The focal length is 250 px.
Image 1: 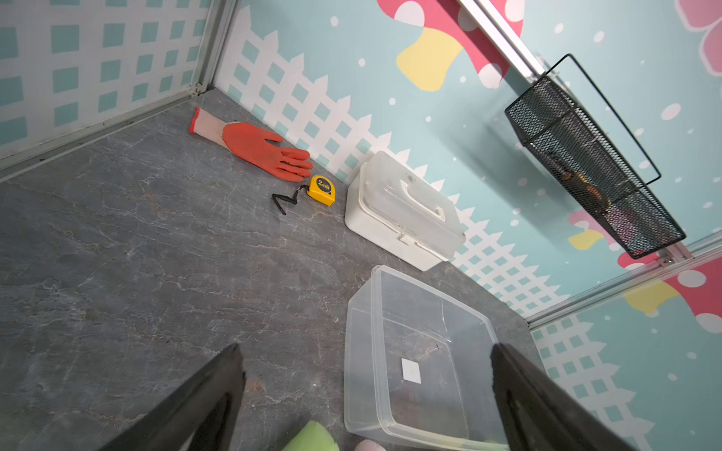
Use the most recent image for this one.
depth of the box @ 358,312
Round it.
~15 in

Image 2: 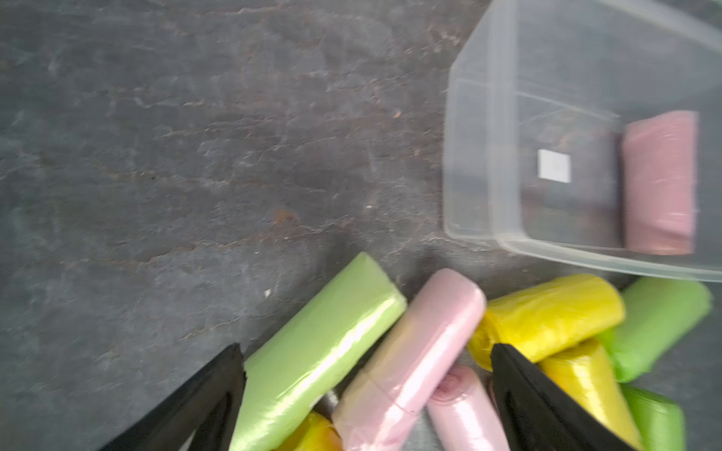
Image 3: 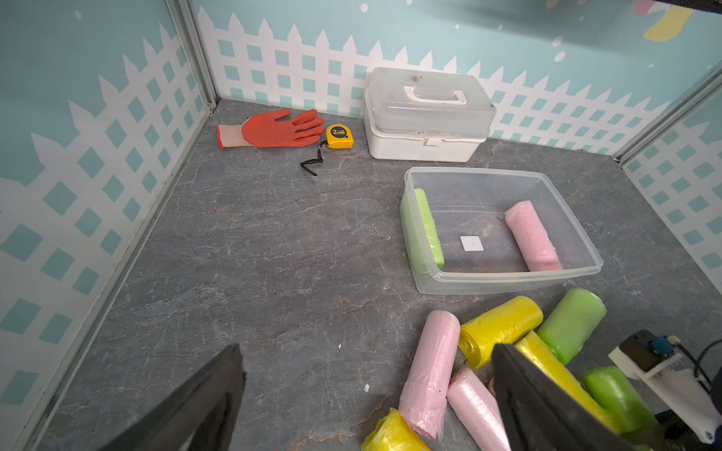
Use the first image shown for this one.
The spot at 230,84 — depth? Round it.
~23 in

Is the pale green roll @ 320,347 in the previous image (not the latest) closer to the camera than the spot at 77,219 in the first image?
Yes

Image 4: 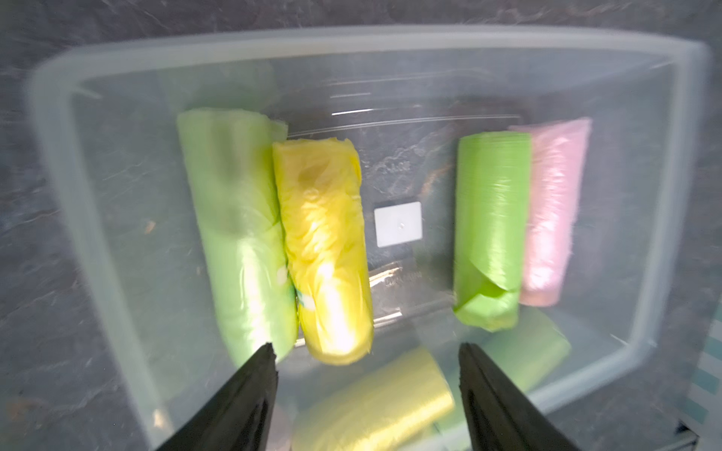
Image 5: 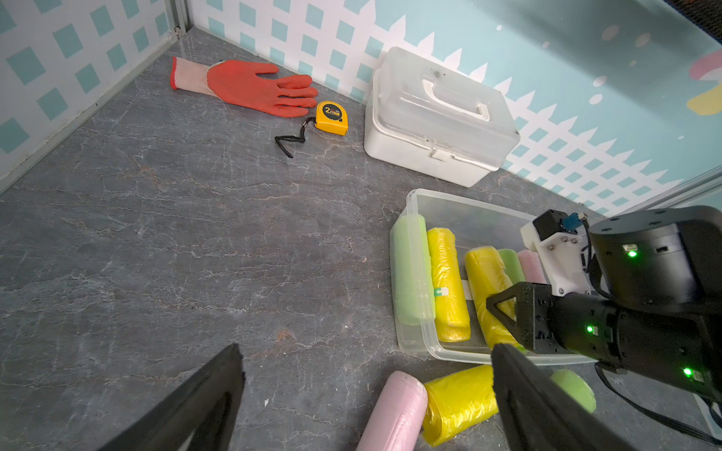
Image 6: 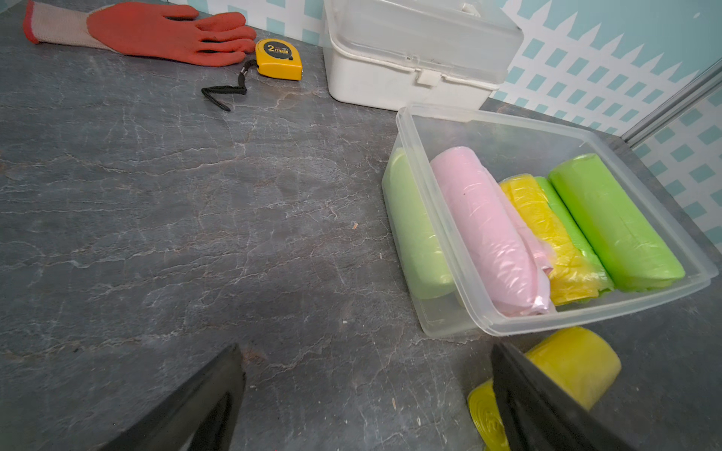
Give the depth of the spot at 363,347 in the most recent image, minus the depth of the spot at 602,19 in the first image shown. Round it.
-10 in

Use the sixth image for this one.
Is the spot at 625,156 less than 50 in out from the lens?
Yes

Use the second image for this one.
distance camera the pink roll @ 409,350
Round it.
~7 in

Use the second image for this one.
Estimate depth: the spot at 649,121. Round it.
~11 in

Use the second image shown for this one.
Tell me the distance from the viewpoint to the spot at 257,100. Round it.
~9 in

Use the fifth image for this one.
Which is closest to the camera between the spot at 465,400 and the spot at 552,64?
The spot at 465,400

